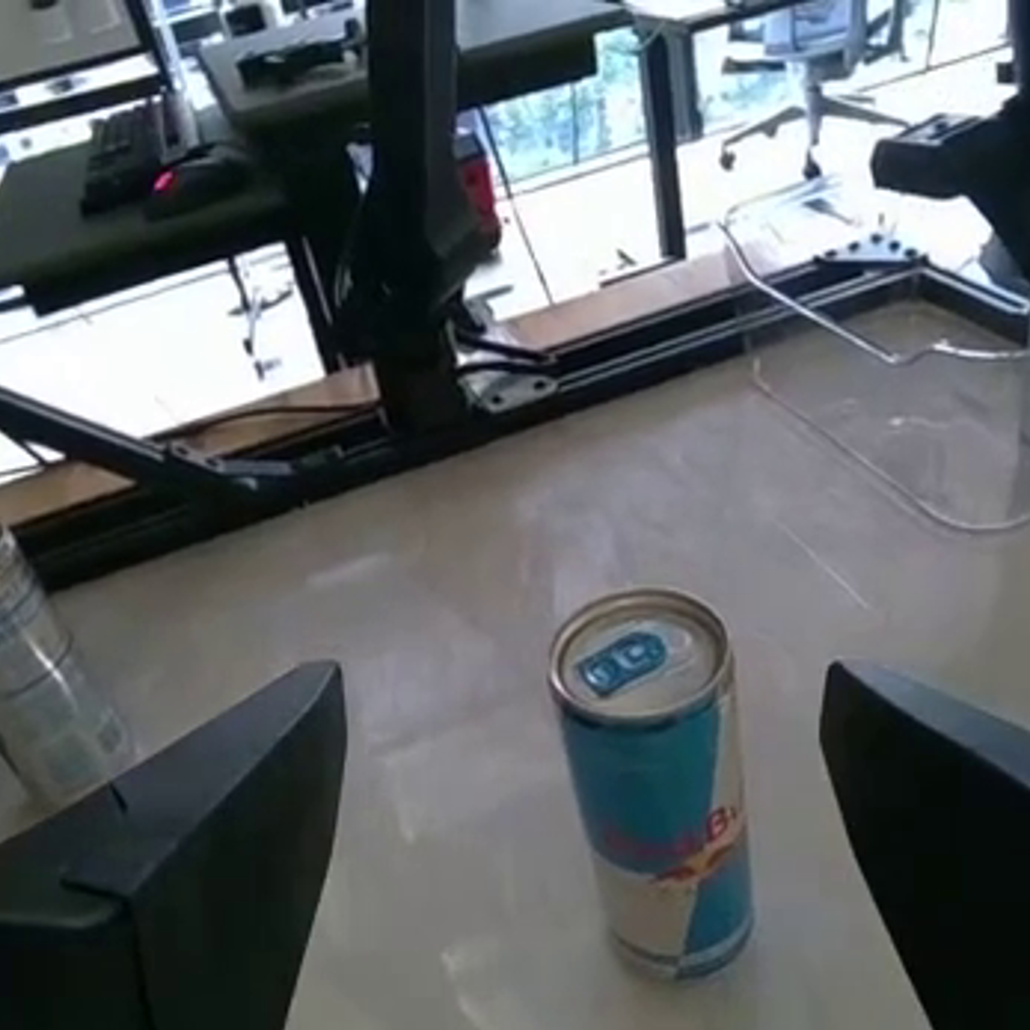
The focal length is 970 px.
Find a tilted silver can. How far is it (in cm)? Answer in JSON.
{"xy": [7, 642], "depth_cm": 39.4}
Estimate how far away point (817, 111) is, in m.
3.281
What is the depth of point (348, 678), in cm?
48.8
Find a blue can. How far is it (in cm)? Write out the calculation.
Location: (651, 779)
Edges: (576, 804), (741, 765)
Span in pixels = √((741 - 576)² + (804 - 765)²) = 170 px
Real span ≈ 5.0 cm
Distance = focal length × real span / span in pixels = 970 × 5.0 / 170 = 28.5 cm
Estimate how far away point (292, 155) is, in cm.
105.7
